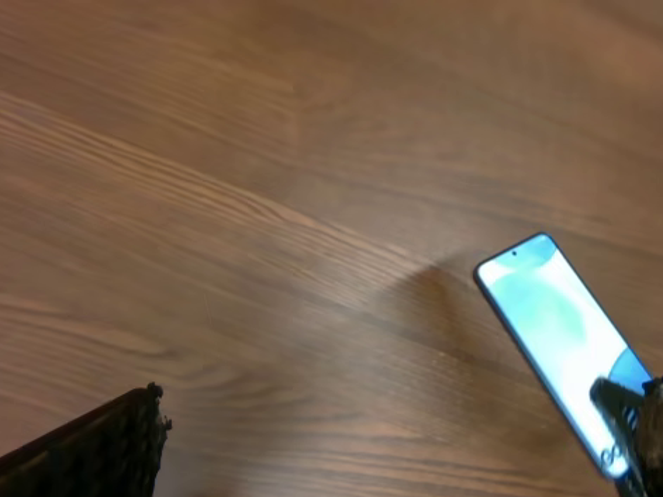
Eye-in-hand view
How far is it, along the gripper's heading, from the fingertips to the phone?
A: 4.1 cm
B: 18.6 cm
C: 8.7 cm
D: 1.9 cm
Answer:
B
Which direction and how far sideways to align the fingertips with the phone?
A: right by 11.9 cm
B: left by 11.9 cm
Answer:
A
